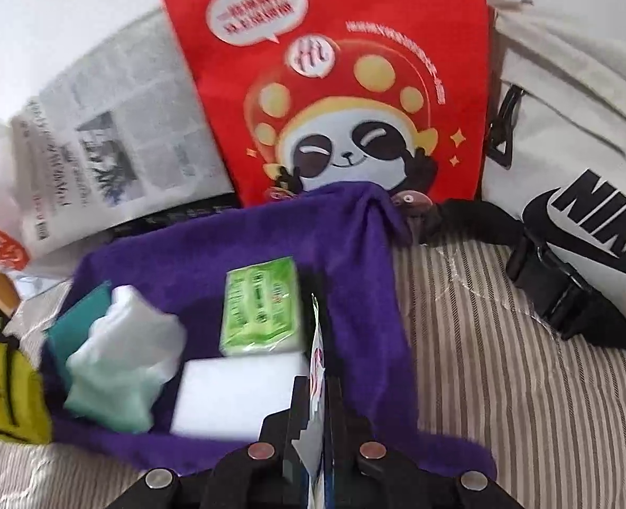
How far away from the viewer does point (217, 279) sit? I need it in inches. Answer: 11.2
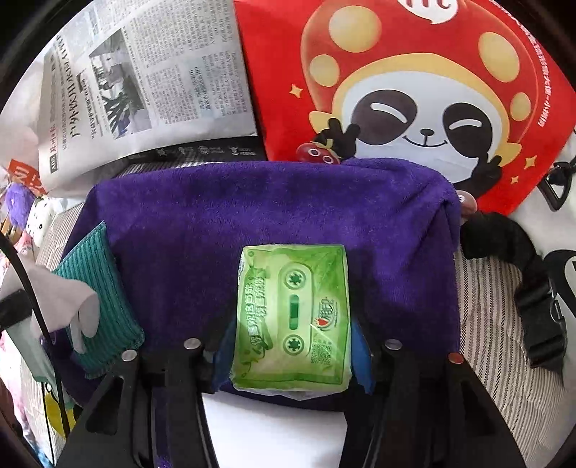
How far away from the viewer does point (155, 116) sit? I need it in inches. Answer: 5.3
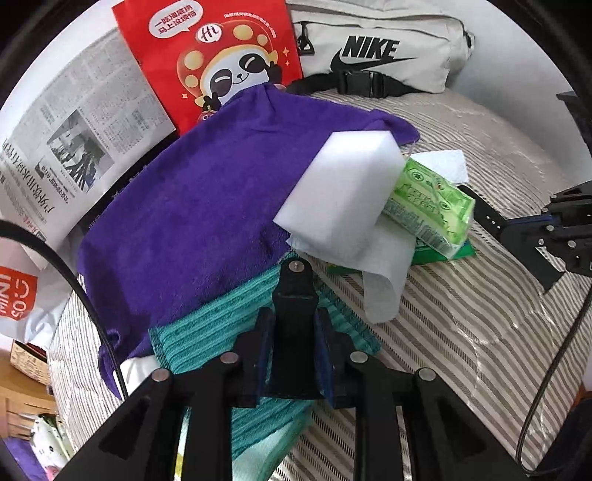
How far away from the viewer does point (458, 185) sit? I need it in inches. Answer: 6.2
